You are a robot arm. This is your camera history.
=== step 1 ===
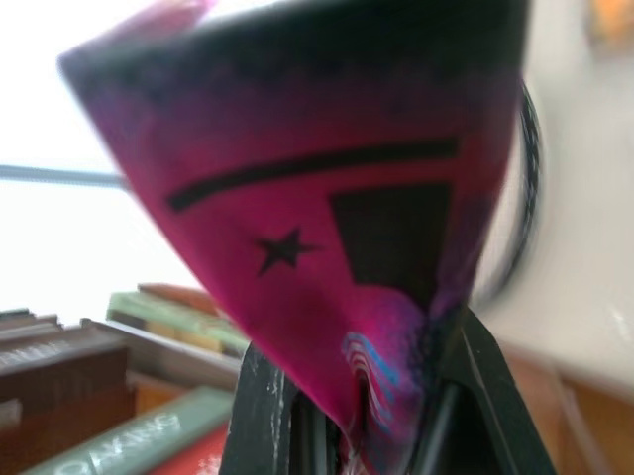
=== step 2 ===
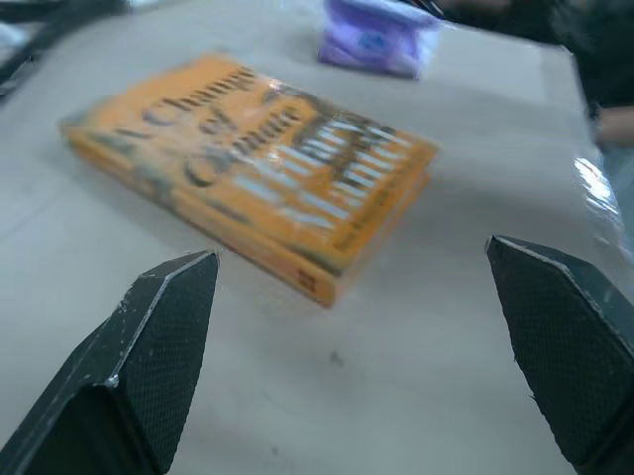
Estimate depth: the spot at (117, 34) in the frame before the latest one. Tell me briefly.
About 46mm from the camera.
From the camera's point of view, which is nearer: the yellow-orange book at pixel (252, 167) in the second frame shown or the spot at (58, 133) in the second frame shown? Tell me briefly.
Pretty sure it's the yellow-orange book at pixel (252, 167) in the second frame shown.
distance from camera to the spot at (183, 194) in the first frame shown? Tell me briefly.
Close to 59mm.
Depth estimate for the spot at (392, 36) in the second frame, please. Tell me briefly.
About 425mm from the camera.
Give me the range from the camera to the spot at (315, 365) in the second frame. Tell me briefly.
188mm, roughly.
